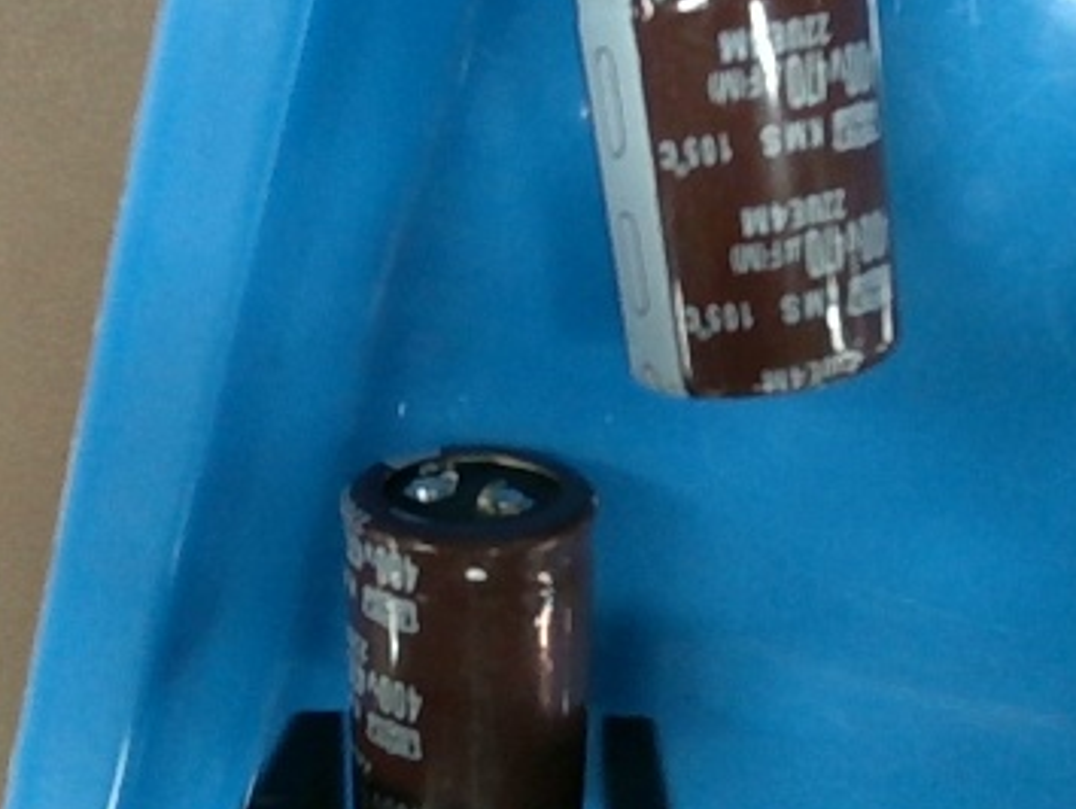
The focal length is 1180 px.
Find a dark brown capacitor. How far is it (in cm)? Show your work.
Pixel: (466, 716)
Opposite edges: (351, 717), (585, 717)
Span in pixels = 585 - 351 = 234 px
Actual span ≈ 2.7 cm
Distance = focal length * actual span / span in pixels = 1180 * 2.7 / 234 = 13.6 cm
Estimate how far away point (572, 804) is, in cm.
14.3
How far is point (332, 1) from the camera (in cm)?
11.3
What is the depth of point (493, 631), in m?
0.129
